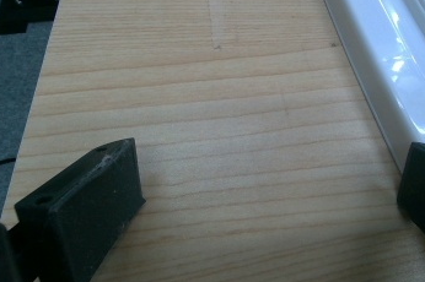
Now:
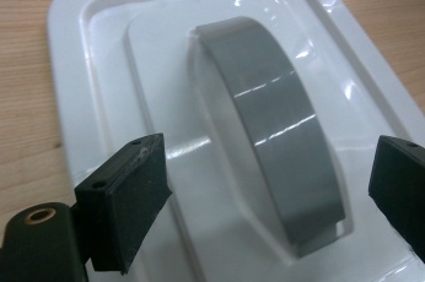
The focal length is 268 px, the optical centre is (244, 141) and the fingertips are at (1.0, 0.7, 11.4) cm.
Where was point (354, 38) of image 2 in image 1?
out of view
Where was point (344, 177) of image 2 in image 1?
out of view
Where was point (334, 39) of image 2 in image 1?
out of view
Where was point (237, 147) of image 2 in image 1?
out of view
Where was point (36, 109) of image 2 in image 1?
[308, 14]
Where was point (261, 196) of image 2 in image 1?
out of view
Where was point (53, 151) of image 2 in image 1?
[331, 48]
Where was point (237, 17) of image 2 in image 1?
out of view
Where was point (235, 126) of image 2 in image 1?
out of view
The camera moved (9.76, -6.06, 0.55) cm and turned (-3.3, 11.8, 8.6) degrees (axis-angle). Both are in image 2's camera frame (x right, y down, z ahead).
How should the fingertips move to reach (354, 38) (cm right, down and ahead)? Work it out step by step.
In image 1: out of view, so can't triangulate
Estimated depth ≈ 17.6 cm
Right of the camera = (x − centre x) × depth ÷ focal length = (354 − 244) × 17.6 ÷ 268 = 7.2 cm
Down from the camera = (y − centre y) × depth ÷ focal length = (38 − 141) × 17.6 ÷ 268 = -6.8 cm
From the fingertips = (right, down, depth) − fingertips = (7.2, -6.8, 17.6) − (1.0, 0.7, 11.4) = (6.2, -7.5, 6.2) cm
Between the fingers? no
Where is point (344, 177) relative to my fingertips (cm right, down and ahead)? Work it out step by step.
In image 1: out of view, so can't triangulate
Estimated depth ≈ 13.4 cm
Right of the camera = (x − centre x) × depth ÷ focal length = (344 − 244) × 13.4 ÷ 268 = 5.0 cm
Down from the camera = (y − centre y) × depth ÷ focal length = (177 − 141) × 13.4 ÷ 268 = 1.8 cm
From the fingertips = (right, down, depth) − fingertips = (5.0, 1.8, 13.4) − (1.0, 0.7, 11.4) = (4.0, 1.1, 2.0) cm
Between the fingers? no
